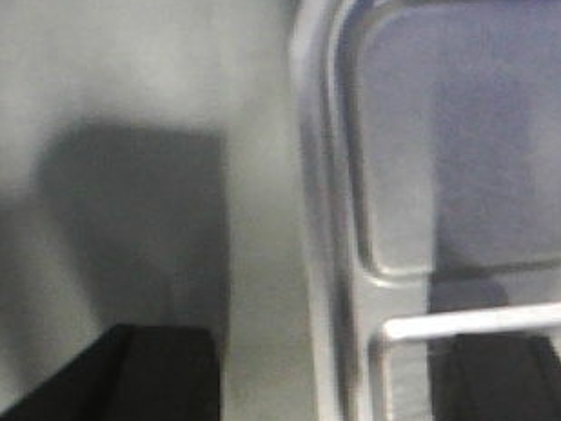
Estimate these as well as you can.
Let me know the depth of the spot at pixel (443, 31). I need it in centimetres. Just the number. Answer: 11
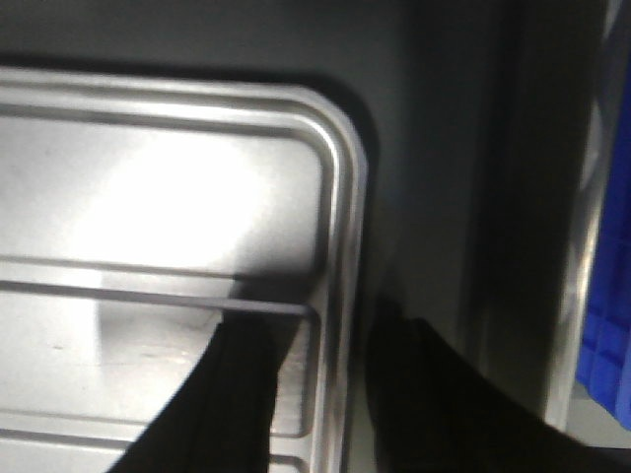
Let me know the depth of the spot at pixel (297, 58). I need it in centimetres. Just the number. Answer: 11
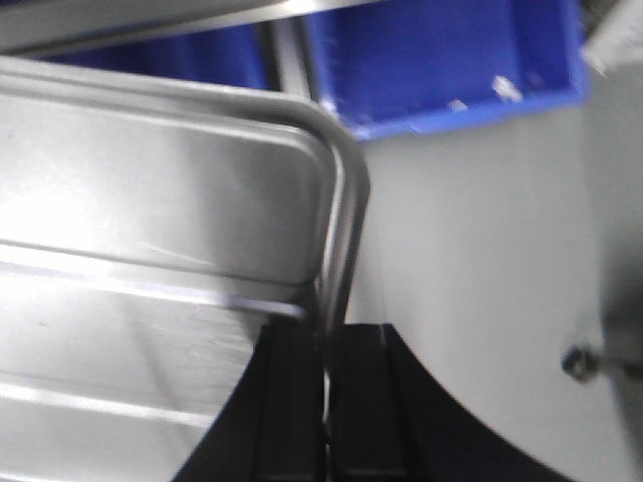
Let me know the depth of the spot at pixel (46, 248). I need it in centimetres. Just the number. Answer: 14
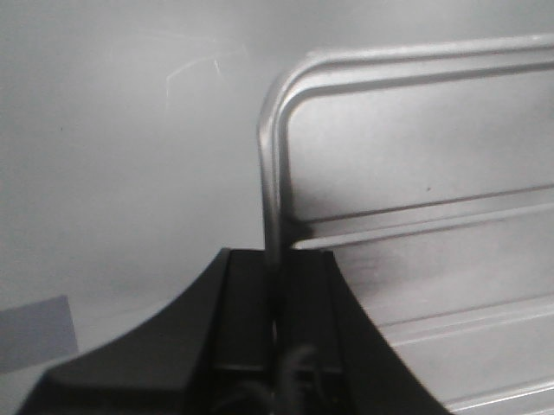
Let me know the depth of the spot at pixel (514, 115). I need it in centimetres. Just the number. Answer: 15
